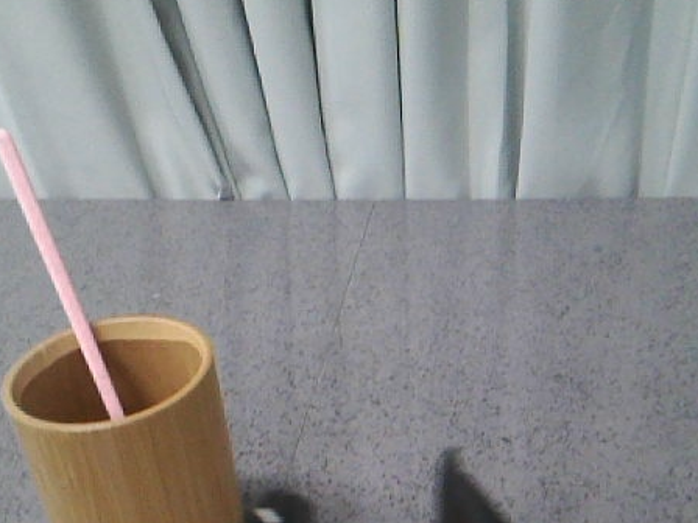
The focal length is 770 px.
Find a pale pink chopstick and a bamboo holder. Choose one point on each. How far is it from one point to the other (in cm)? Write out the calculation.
Pale pink chopstick: pixel (5, 143), depth ≈ 31.7 cm
Bamboo holder: pixel (139, 489), depth ≈ 29.4 cm
Difference across the image ≈ 15.0 cm
Depth difference = 31.7 - 29.4 = 2.3 cm
Straight-line distance = sqrt(difference across the image^2 + depth difference^2) = sqrt(15.0^2 + 2.3^2) = 15.2 cm
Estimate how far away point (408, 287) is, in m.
0.613
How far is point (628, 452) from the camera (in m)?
0.435
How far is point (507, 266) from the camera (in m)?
0.630
